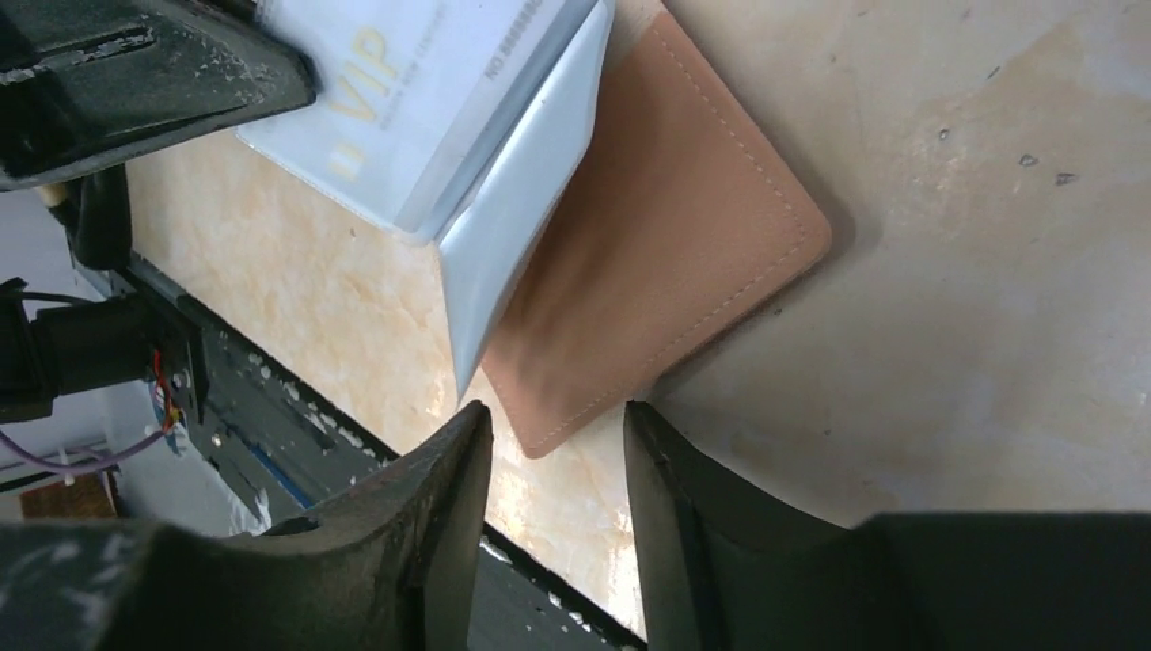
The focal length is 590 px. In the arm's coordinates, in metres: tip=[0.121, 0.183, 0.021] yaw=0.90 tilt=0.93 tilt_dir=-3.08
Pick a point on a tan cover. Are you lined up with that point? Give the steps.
Tan cover: pixel (688, 227)
Spot straight below the gripper: (589, 398)
Gap right in the image ~ 0.027 m
Gap up in the image ~ 0.046 m
Image right, in the arm's axes = (cos(yaw), sin(yaw)) = (cos(0.90), sin(0.90)) = (0.622, 0.783)
Image up, in the arm's axes = (-sin(yaw), cos(yaw)) = (-0.783, 0.622)
Move = gap right * image right + gap up * image up = 0.027 * (0.622, 0.783) + 0.046 * (-0.783, 0.622) = (-0.019, 0.050) m
Goal = tip + move = (0.121, 0.183) + (-0.019, 0.050) = (0.102, 0.233) m
Distance to move = sqrt((-0.019)**2 + 0.050**2) = 0.053 m
Lined up (within 0.02 m)? 0.053 >= 0.02, so no
